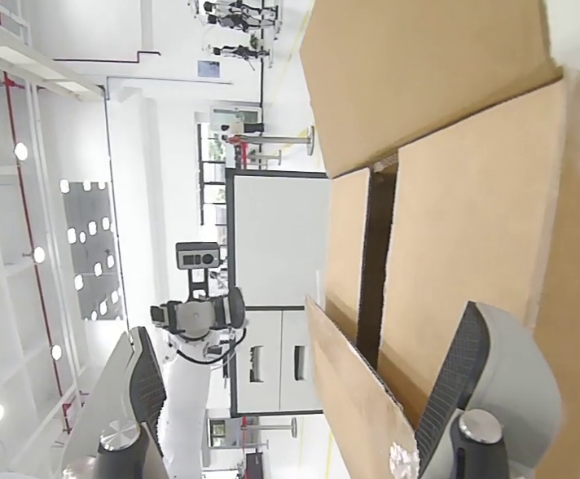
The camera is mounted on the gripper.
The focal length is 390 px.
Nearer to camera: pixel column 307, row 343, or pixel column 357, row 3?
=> pixel column 357, row 3
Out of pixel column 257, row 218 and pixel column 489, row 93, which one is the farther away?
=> pixel column 257, row 218
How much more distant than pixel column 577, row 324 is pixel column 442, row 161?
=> 56mm
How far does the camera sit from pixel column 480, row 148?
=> 156mm
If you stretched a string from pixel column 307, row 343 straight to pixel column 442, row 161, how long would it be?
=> 999mm
